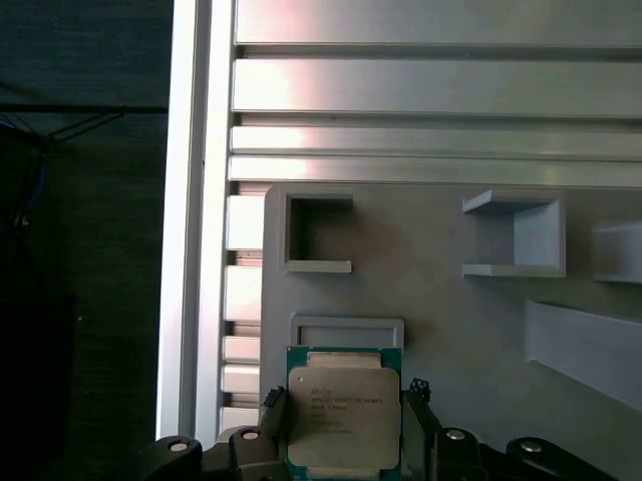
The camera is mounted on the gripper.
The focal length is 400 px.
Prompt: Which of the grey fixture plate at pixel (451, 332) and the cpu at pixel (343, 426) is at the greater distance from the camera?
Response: The grey fixture plate.

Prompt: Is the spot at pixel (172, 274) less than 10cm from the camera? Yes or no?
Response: No.

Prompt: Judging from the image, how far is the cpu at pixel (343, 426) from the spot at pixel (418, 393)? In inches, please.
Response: Approx. 1.2in.

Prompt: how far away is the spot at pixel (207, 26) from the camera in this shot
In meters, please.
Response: Approx. 0.232m.

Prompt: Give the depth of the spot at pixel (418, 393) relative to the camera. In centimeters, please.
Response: Approx. 15.3cm.

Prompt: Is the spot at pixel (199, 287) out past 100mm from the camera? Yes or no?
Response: Yes.

